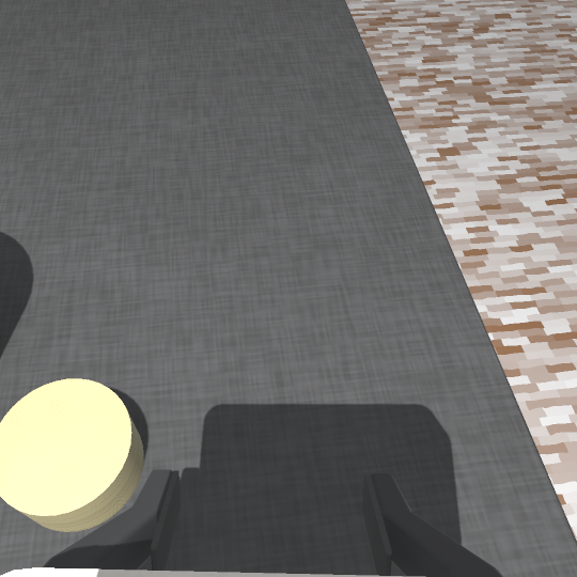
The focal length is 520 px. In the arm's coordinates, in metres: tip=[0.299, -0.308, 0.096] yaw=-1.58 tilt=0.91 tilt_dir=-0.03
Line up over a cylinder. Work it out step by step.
Cylinder: pixel (67, 455)
Where the gripper would land if it went straight down: (267, 523)
Error right in the picture ≈ -0.068 m
Error up in the picture ≈ 0.014 m
Picture right, in the arm's axes = (cos(yaw), sin(yaw)) = (cos(-1.58), sin(-1.58)) = (-0.009, -1.000)
Picture up, in the arm's axes = (-sin(yaw), cos(yaw)) = (1.000, -0.009)
Move = error right × picture right + error up × picture up = -0.068 × (-0.009, -1.000) + 0.014 × (1.000, -0.009) = (0.015, 0.068) m
New position = tip + move = (0.299, -0.308) + (0.015, 0.068) = (0.314, -0.240) m
Length of the move = √(0.015² + 0.068²) = 0.070 m
Lined up already (within 0.02 m)? 0.070 ≥ 0.02, so no
